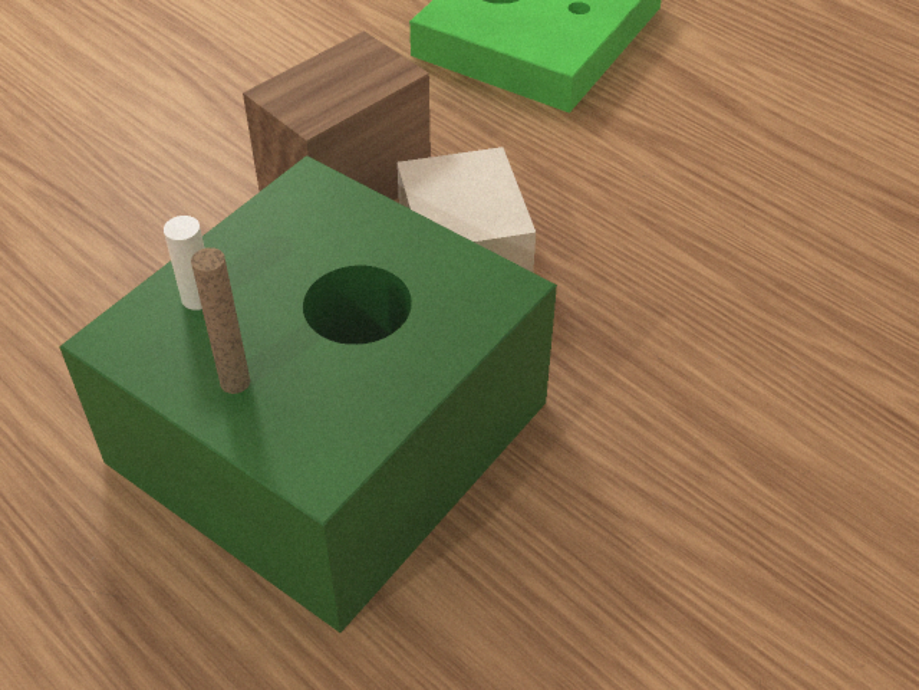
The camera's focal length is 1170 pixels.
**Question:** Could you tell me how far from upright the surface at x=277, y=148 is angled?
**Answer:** 0 degrees

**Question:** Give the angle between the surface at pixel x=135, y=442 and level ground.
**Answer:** 90 degrees

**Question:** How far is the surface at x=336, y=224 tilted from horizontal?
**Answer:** 0 degrees

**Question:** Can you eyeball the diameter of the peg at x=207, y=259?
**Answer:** 0.8 cm

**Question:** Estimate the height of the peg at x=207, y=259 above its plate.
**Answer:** 4.6 cm

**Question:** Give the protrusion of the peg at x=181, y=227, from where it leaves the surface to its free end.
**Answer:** 2.7 cm

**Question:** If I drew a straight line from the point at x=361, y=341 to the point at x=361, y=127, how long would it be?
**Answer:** 8.3 cm

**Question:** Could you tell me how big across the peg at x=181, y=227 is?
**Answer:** 0.9 cm

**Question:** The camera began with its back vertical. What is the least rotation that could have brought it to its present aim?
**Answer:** 49 degrees

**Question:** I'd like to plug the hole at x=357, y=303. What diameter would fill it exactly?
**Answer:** 3.1 cm

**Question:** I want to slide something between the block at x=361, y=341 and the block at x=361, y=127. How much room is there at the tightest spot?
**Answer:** 1.5 cm

